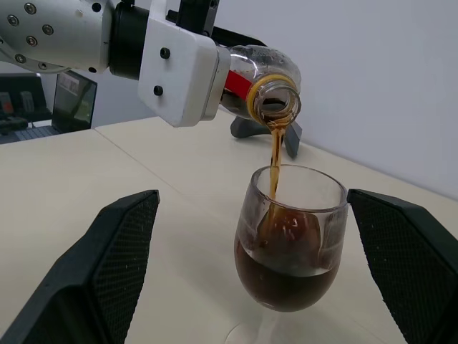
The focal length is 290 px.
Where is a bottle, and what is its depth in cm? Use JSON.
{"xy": [262, 85], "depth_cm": 15.5}
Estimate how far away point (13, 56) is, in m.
0.179
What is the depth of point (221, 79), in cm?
15.7
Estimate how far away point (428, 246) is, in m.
0.064
